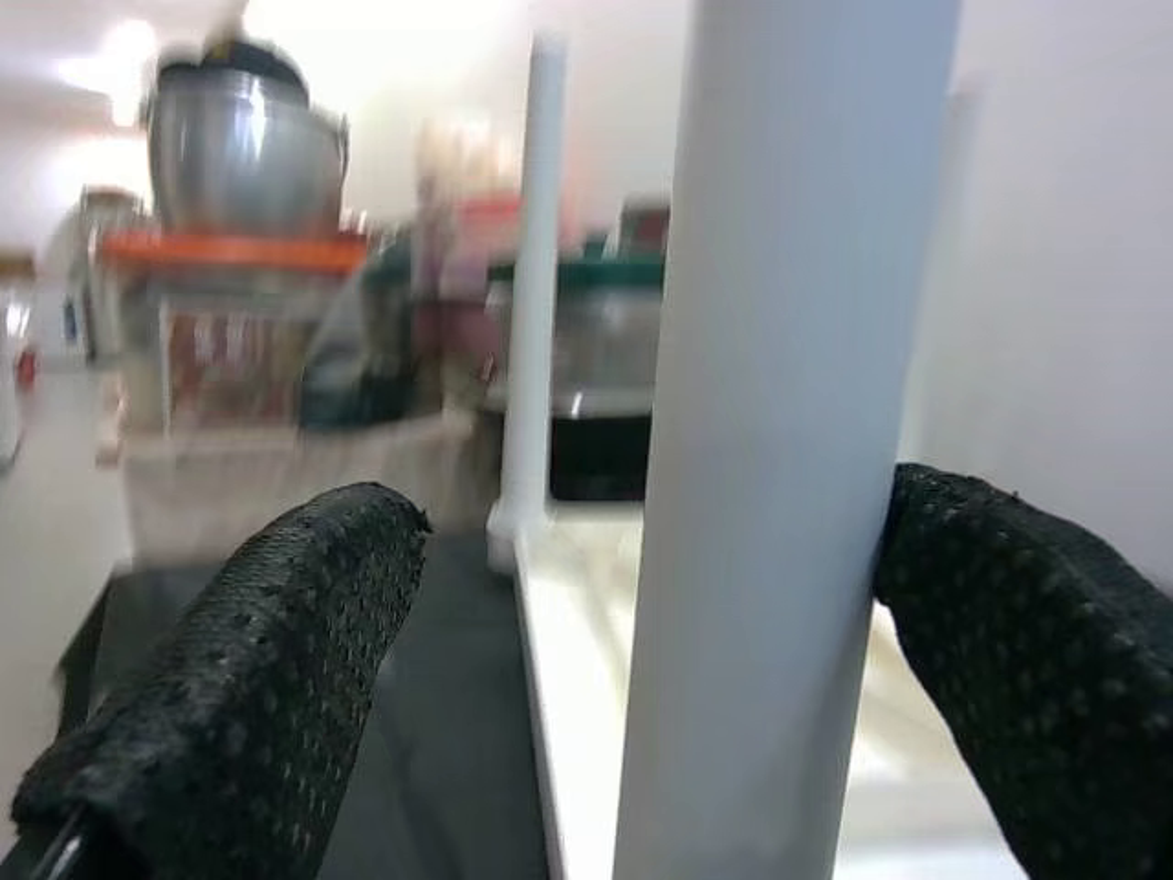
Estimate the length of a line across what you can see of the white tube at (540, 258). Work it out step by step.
Actual size ≈ 41.4 cm
Edge pixels: (512, 566), (561, 41)
Apparent size = √((561 − 512)² + (566 − 41)²) = 527 px
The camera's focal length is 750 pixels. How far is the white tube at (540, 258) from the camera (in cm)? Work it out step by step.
Depth = focal length × actual size / apparent size = 750 × 41.4 / 527 = 58.9 cm
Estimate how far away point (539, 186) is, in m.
0.59
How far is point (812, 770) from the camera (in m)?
0.09
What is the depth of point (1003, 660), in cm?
7.0
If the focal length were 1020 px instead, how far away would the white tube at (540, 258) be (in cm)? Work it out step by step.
Depth = focal length × actual size / apparent size = 1020 × 41.4 / 527 = 80.1 cm
